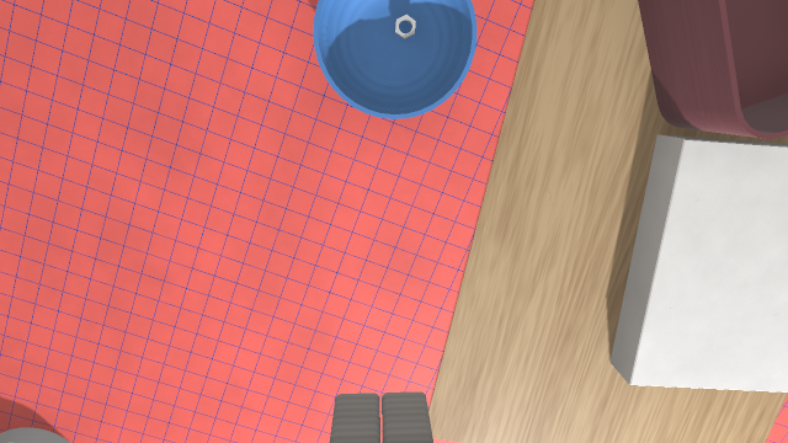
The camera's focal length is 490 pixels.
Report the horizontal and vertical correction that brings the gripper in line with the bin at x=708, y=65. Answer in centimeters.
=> 19 cm to the right, then 8 cm up
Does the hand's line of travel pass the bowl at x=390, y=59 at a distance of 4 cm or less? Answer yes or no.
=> no
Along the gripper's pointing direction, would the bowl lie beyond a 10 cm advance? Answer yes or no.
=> yes
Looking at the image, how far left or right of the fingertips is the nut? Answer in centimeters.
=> 2 cm to the right
